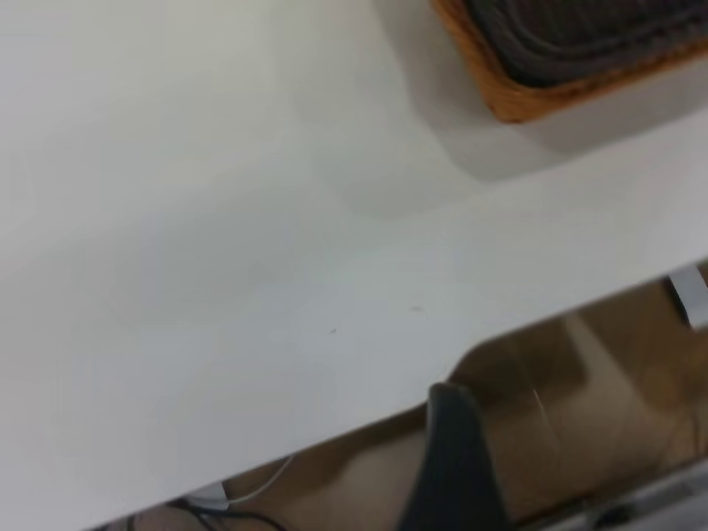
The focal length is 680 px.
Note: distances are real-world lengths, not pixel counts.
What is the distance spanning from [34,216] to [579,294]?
1.263ft

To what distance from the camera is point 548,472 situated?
1.181 meters

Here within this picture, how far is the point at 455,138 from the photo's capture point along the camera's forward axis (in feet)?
1.672

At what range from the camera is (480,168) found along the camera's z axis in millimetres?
503

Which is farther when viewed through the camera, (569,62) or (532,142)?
(532,142)

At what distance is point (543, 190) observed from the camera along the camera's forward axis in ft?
1.640

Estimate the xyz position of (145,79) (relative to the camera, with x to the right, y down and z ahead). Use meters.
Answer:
(-0.162, -0.147, 0.514)

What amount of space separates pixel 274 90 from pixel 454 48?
5.66 inches

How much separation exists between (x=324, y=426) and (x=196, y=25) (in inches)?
12.66

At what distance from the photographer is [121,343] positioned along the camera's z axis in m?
0.455

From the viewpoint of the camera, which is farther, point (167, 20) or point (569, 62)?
point (167, 20)

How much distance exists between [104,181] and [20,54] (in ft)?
0.415

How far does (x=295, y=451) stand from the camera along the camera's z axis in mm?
440

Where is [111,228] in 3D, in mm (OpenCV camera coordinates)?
(-176, -32, 479)

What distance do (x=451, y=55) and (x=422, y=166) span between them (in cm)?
9.8

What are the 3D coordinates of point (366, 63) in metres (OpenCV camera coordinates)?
(0.004, -0.163, 0.526)

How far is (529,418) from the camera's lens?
3.949 feet

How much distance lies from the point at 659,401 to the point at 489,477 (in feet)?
4.108

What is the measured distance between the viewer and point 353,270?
476 mm

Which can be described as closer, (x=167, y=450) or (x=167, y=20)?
(x=167, y=450)

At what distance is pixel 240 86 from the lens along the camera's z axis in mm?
515
